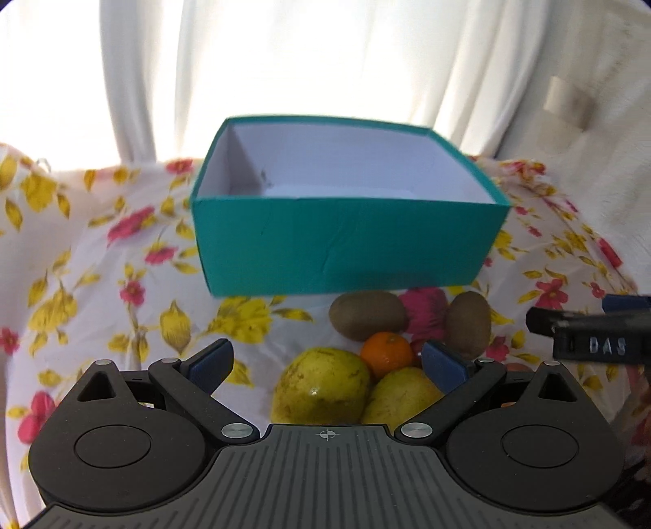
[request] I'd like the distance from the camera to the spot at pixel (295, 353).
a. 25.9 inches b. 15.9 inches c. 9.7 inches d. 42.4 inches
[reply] c
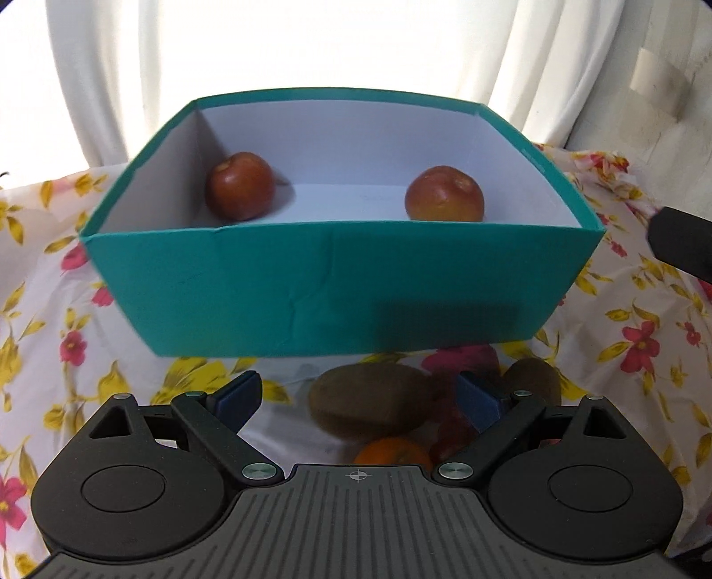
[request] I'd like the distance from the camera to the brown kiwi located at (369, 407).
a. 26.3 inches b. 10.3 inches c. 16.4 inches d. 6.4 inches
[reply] d
